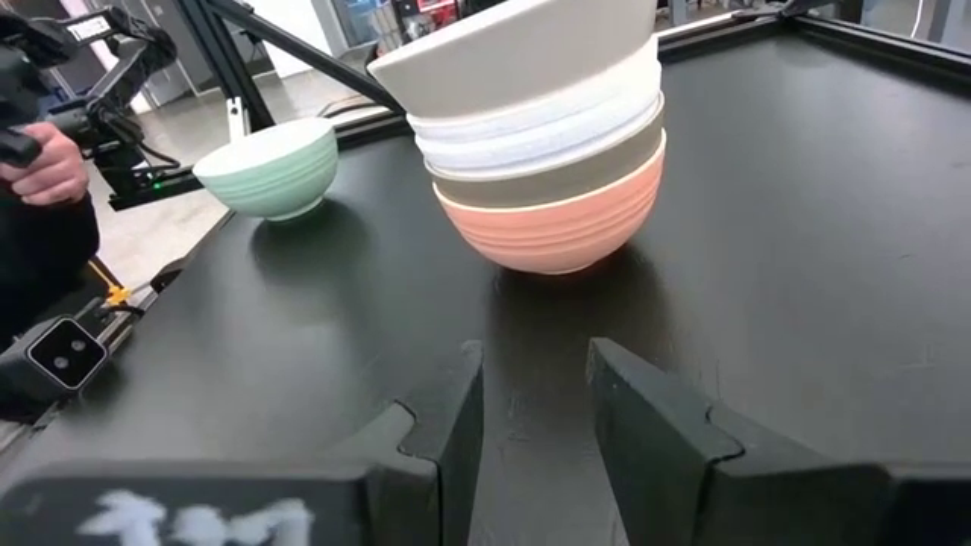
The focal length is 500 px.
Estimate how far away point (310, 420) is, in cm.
28.6
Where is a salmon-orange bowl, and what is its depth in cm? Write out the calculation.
Position in the image: (551, 237)
Edge pixels: (463, 237), (656, 193)
Size in pixels = √((656 - 463)² + (237 - 193)²) = 198 px
Real size ≈ 11.5 cm
Depth = focal length · real size / size in pixels = 500 · 11.5 / 198 = 29.0 cm
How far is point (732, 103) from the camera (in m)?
0.484
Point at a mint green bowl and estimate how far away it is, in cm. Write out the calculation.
Position in the image: (267, 175)
Edge pixels: (216, 196), (336, 152)
Size in pixels = √((336 - 216)² + (196 - 152)²) = 128 px
Real size ≈ 12.5 cm
Depth = focal length · real size / size in pixels = 500 · 12.5 / 128 = 48.8 cm
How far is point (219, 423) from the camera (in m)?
0.304
